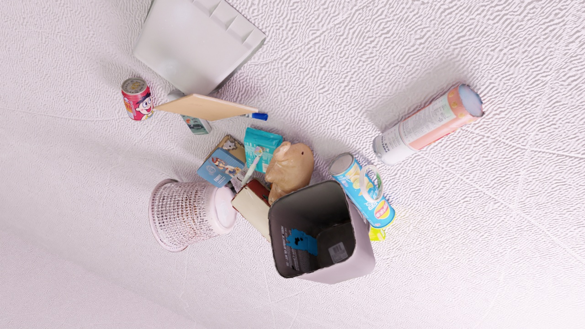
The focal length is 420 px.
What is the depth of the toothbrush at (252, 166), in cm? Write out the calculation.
Opposite edges: (259, 146), (243, 186)
Actual size across the view ≈ 10.9 cm
Size in pixels = √((259 − 243)² + (186 − 146)²) = 43 px
Depth = focal length × actual size ÷ size in pixels = 420 × 10.9 ÷ 43 = 106.5 cm
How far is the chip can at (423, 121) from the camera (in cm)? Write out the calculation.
Opposite edges: (374, 153), (479, 96)
Actual size across the view ≈ 22.8 cm
Size in pixels = √((479 − 374)² + (153 − 96)²) = 119 px
Depth = focal length × actual size ÷ size in pixels = 420 × 22.8 ÷ 119 = 80.5 cm
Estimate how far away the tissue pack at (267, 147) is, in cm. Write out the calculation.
Opposite edges: (265, 131), (255, 170)
Actual size across the view ≈ 10.0 cm
Size in pixels = √((265 − 255)² + (170 − 131)²) = 40 px
Depth = focal length × actual size ÷ size in pixels = 420 × 10.0 ÷ 40 = 105.0 cm
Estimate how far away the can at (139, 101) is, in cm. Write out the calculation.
Opposite edges: (132, 77), (142, 120)
Actual size across the view ≈ 10.9 cm
Size in pixels = √((142 − 132)² + (120 − 77)²) = 44 px
Depth = focal length × actual size ÷ size in pixels = 420 × 10.9 ÷ 44 = 104.0 cm
